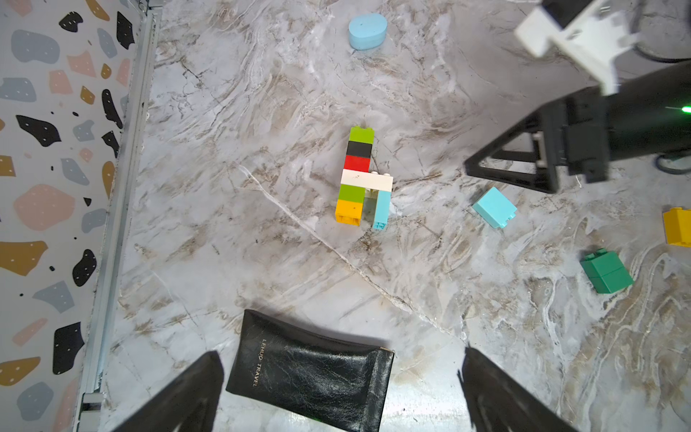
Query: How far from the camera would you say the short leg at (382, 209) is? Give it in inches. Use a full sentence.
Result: Measured from the camera, the short leg at (382, 209) is 11.8 in away.
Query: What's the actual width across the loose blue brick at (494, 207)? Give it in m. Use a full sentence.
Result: Side to side, the width of the loose blue brick at (494, 207) is about 0.042 m.
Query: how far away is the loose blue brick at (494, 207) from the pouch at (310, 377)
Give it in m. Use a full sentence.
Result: A string stretched from the pouch at (310, 377) to the loose blue brick at (494, 207) would measure 0.296 m.
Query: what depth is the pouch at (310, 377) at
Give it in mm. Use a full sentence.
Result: Seen from the camera, the pouch at (310, 377) lies at a depth of 268 mm.
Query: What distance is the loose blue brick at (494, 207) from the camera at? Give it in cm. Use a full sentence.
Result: The distance from the camera to the loose blue brick at (494, 207) is 31.2 cm.
